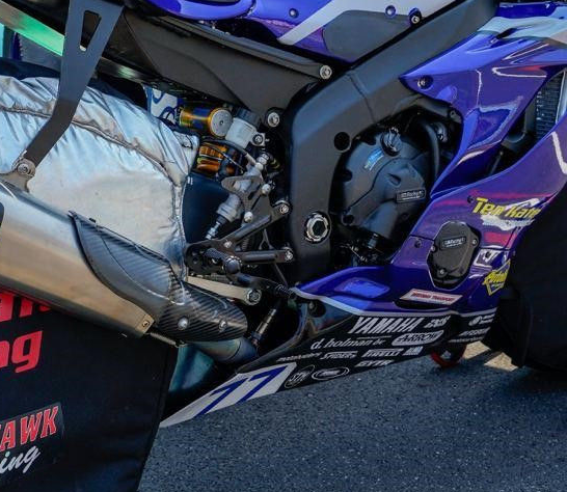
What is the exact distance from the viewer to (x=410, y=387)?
299cm

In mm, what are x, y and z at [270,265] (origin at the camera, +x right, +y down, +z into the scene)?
(-30, 37, 1925)

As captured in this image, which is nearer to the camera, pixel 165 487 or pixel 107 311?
pixel 107 311

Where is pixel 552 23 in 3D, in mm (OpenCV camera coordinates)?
(672, -561, 2230)

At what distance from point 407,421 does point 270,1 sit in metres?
1.41

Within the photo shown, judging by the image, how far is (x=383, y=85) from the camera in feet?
6.53

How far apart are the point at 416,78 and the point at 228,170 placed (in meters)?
0.51

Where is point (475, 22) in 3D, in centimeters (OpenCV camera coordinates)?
(47, -55, 217)

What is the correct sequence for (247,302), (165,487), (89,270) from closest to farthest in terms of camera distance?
(89,270) → (247,302) → (165,487)

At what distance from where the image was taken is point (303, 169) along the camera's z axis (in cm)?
189

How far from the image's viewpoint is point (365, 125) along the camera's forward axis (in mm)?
1965

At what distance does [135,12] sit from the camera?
1.62 m

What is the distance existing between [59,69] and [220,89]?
0.34 metres

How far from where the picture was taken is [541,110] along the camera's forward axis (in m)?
2.31

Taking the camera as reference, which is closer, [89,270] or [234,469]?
[89,270]

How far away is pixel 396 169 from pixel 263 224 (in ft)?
1.24

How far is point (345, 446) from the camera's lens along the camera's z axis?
8.40ft

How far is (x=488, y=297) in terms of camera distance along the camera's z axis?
7.70 ft

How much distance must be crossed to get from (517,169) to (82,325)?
3.83 feet

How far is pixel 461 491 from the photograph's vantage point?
7.73 ft

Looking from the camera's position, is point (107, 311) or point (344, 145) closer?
point (107, 311)

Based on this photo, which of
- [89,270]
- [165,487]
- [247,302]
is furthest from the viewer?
[165,487]

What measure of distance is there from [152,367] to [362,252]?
584mm
